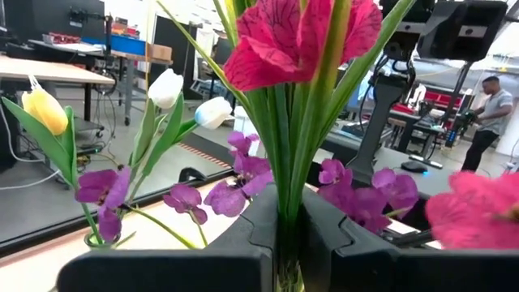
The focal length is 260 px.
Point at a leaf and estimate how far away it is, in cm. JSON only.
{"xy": [170, 133], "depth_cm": 30.7}
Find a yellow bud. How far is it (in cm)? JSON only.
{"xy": [42, 106], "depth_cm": 24.6}
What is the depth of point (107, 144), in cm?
287.3
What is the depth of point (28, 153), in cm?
228.4
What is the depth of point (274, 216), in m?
0.07
